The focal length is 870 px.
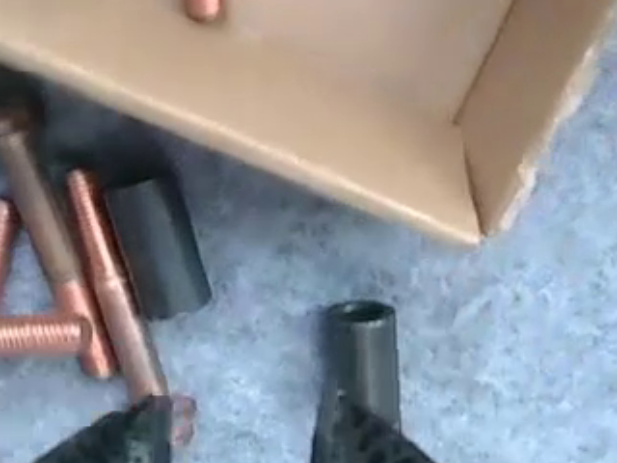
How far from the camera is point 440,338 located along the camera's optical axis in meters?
0.223

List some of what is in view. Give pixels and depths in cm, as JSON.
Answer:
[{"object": "cardboard box", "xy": [542, 43], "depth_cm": 17.8}, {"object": "smooth dark sleeve", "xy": [155, 244], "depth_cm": 19.8}]

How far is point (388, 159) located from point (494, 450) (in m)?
0.098

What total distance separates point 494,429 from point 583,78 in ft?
0.345

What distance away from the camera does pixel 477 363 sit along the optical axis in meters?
0.225

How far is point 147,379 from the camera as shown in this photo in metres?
0.210

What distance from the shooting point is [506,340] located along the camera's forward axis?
0.224 metres

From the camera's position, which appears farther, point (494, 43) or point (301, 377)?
point (301, 377)

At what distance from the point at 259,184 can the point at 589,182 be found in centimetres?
7.9

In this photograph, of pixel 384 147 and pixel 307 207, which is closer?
pixel 384 147

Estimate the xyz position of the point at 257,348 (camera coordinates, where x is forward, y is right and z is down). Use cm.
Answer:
(22.0, -1.3, 3.0)

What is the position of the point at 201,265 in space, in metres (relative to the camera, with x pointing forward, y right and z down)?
(0.205, -0.025, 0.008)

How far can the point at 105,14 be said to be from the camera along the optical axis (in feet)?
0.571

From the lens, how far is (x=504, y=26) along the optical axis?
0.661 ft

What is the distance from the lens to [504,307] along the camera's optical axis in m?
0.222

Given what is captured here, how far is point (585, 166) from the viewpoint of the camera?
0.705ft

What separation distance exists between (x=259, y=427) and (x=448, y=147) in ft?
0.291

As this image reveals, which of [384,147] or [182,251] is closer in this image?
[384,147]
